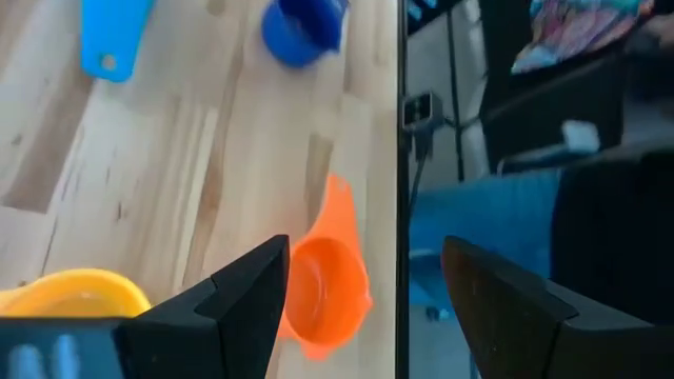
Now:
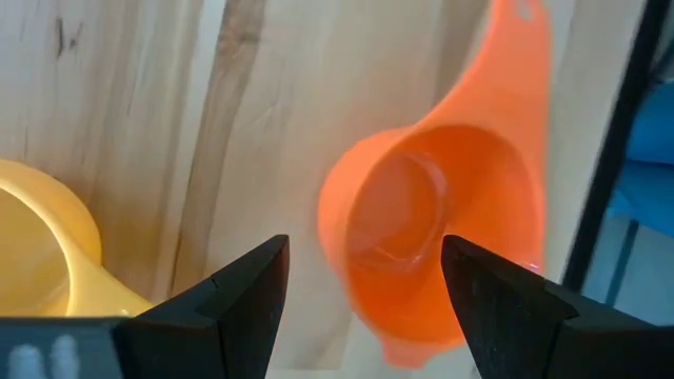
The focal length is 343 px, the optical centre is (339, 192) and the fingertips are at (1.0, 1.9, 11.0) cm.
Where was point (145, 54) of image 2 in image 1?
[161, 218]
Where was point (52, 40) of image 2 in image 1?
[115, 213]
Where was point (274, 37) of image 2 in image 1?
[226, 204]
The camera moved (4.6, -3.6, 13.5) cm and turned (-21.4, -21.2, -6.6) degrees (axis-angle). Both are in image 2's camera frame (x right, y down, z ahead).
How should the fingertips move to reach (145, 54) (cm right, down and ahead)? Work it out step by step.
Match in image 1: (161, 218)
Lens distortion: small
Without the rotation = (161, 218) rotated by (21.4, 21.2, 6.6) degrees = (303, 77)
Parallax in x = 303 − 145 = 158 px
Pixels from centre = 303 − 339 = -36 px
Depth = (focal length × move right − pixels from centre × move ahead) ÷ parallax = (343 × 4.6 − (-36) × 13.5) ÷ 158 = (1577.8 − (-486)) ÷ 158 = 2063.8 ÷ 158 = 13.1 cm
Right of the camera ≈ -7.5 cm
Down from the camera ≈ -5.4 cm
Offset = (right, down, depth) − fingertips = (-7.5, -5.4, 13.1) − (1.0, 1.9, 11.0) = (-8.5, -7.3, 2.1) cm
Between the fingers? no
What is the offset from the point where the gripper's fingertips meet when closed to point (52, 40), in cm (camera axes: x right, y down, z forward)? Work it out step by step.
Match in image 1: (115, 213)
Lens distortion: small
Without the rotation = (115, 213) rotated by (21.4, 21.2, 6.6) degrees = (266, 70)
Parallax in x = 266 − 52 = 214 px
Pixels from centre = 266 − 339 = -73 px
Depth = (focal length × move right − pixels from centre × move ahead) ÷ parallax = (343 × 4.6 − (-73) × 13.5) ÷ 214 = (1577.8 − (-985.5)) ÷ 214 = 2563.3 ÷ 214 = 12.0 cm
Right of the camera ≈ -10.2 cm
Down from the camera ≈ -5.4 cm
Offset = (right, down, depth) − fingertips = (-10.2, -5.4, 12.0) − (1.0, 1.9, 11.0) = (-11.2, -7.3, 1.0) cm
Between the fingers? no
